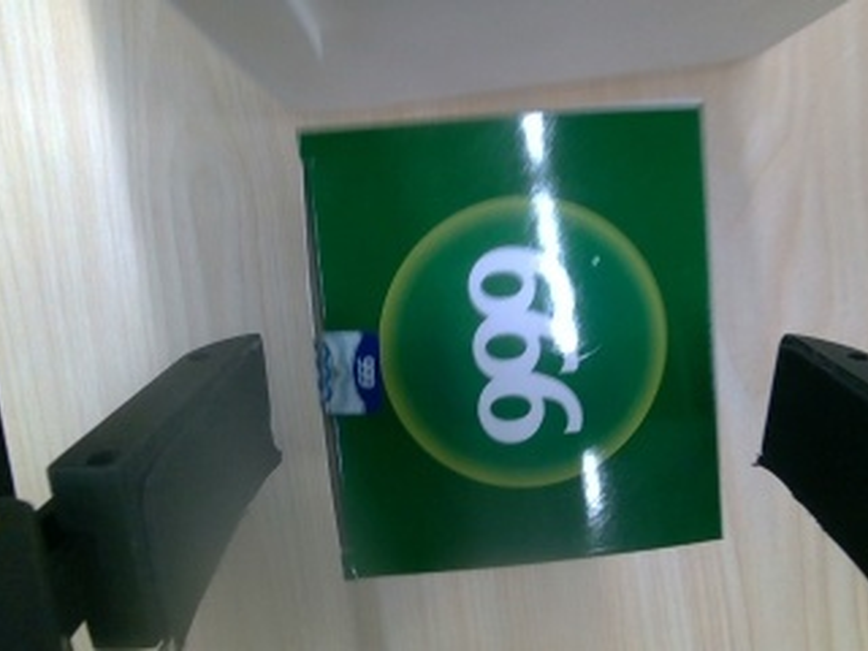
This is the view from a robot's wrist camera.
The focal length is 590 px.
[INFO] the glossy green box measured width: 6.3 centimetres
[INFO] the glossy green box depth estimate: 11.0 centimetres
